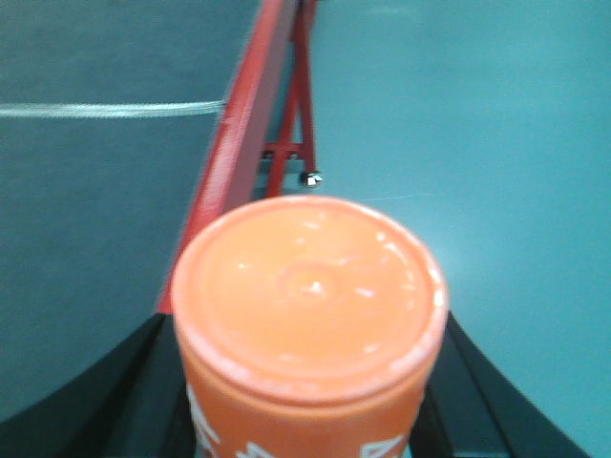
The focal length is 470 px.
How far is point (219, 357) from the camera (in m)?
0.079
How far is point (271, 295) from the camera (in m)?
0.089
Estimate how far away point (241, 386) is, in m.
0.077
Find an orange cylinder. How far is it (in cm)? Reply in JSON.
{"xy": [307, 287], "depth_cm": 9.0}
